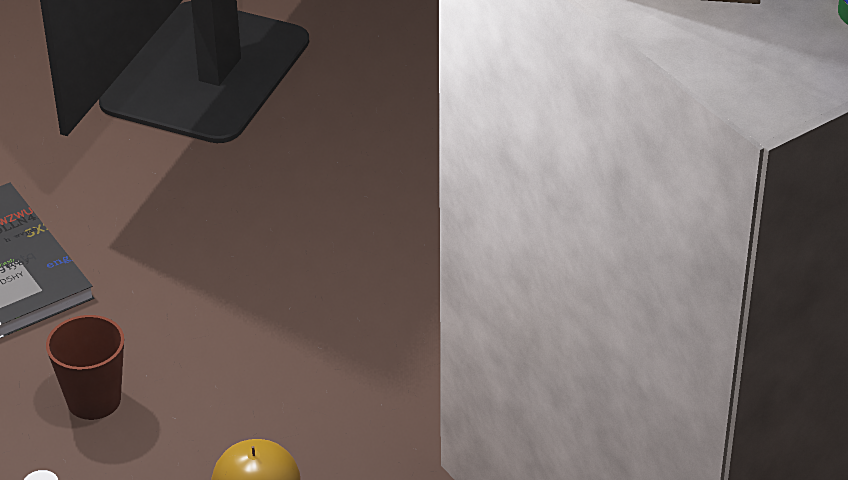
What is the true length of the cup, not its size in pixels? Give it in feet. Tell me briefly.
Somewhere around 0.3 ft.
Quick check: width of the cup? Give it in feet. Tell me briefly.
Something like 0.2 ft.
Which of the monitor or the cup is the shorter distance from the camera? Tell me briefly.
It looks like the cup is nearer.
